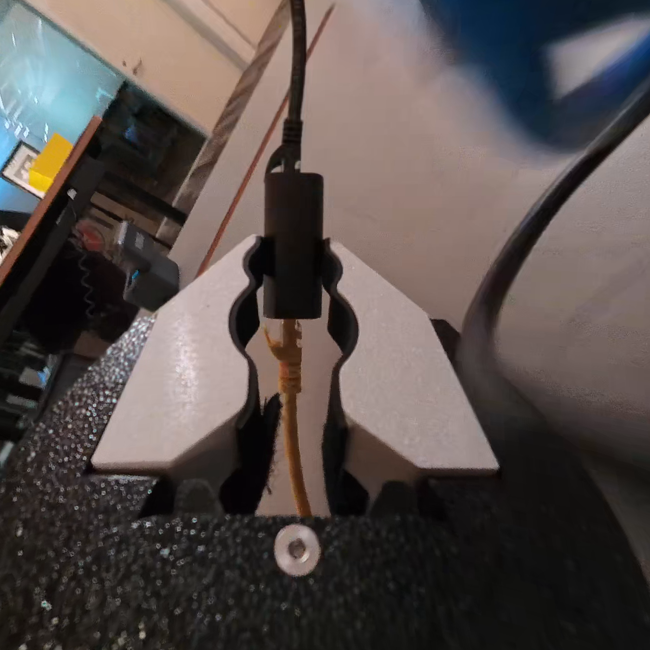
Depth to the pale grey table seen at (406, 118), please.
around 26.3 centimetres

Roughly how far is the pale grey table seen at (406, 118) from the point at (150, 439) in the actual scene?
around 27.1 centimetres

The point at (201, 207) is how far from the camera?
around 54.3 centimetres

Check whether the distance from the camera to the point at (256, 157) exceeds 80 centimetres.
no

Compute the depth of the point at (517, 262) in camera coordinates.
around 16.5 centimetres

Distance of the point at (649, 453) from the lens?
around 11.9 centimetres

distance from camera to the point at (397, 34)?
around 32.3 centimetres

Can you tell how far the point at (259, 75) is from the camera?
around 341.2 centimetres

